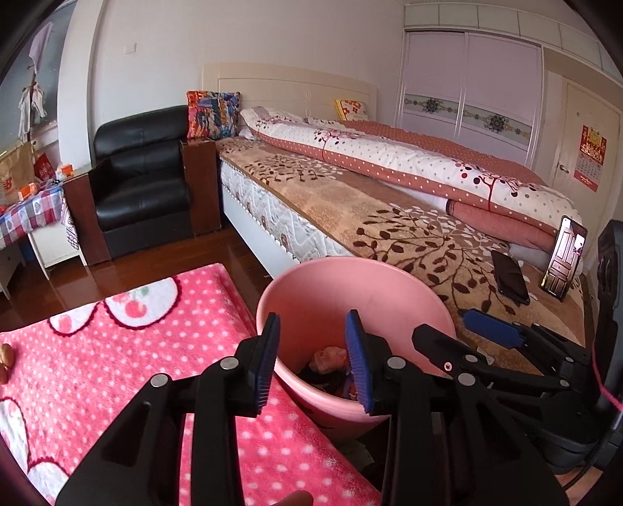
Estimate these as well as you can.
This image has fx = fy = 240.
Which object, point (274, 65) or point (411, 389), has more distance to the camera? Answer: Probably point (274, 65).
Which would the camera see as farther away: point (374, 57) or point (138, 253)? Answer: It would be point (374, 57).
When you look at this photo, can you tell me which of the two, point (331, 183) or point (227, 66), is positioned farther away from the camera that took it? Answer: My answer is point (227, 66).
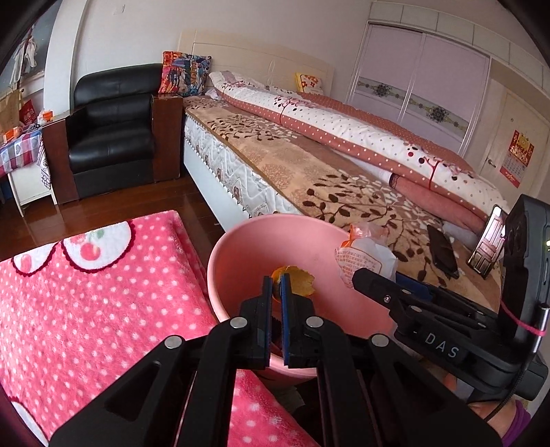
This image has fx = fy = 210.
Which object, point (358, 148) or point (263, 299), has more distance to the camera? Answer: Probably point (358, 148).
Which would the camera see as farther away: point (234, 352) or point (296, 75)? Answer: It would be point (296, 75).
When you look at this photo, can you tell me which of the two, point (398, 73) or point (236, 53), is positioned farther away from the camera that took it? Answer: My answer is point (398, 73).
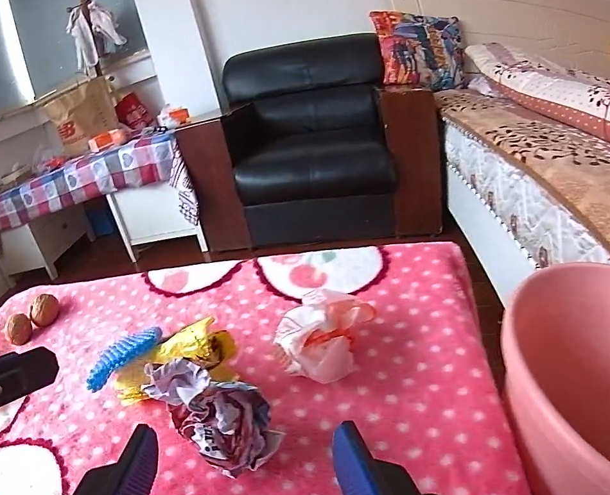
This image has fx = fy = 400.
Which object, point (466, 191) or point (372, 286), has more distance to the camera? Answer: Probably point (466, 191).
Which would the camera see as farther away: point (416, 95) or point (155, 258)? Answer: It would be point (155, 258).
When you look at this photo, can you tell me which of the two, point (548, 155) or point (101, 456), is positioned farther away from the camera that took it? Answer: My answer is point (548, 155).
